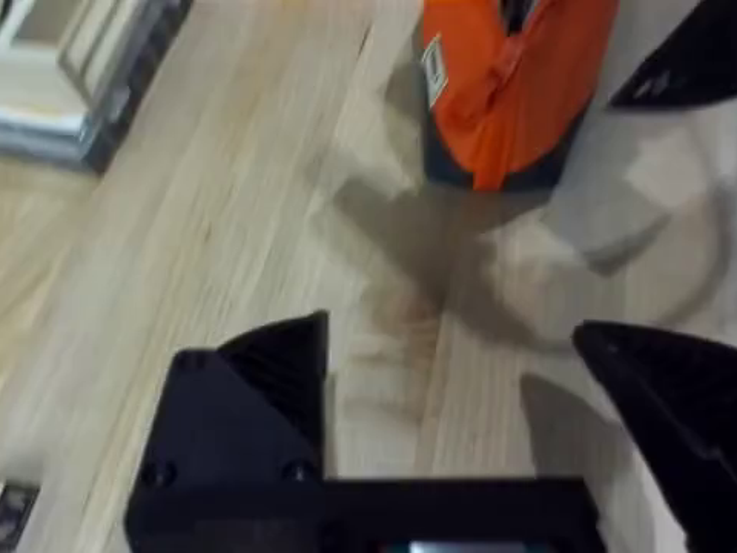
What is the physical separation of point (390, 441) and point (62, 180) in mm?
265

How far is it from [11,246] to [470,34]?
29.4 cm

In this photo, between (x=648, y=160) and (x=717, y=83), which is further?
(x=648, y=160)

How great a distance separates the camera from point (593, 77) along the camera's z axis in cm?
31.4

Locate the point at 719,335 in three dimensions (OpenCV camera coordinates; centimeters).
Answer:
(17.7, 3.0, 29.4)

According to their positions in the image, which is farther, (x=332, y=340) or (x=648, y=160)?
(x=648, y=160)

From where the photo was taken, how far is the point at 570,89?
0.300 m

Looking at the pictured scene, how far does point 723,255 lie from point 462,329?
146 mm

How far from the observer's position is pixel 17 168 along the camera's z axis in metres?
0.357

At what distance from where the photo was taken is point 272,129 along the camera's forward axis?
0.360 meters

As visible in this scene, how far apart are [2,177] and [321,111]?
215 mm

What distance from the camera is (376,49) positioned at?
1.259 ft

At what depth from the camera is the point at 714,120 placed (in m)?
0.348

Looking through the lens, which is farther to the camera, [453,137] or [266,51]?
[266,51]

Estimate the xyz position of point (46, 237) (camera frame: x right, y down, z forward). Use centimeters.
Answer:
(-19.9, -2.4, 33.5)

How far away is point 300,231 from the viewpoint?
0.329 meters

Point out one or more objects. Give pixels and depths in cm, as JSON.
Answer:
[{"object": "wooden box", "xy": [16, 69], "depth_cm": 29.4}, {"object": "bag", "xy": [507, 77], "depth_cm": 26.2}]

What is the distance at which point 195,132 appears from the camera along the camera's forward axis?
362 millimetres
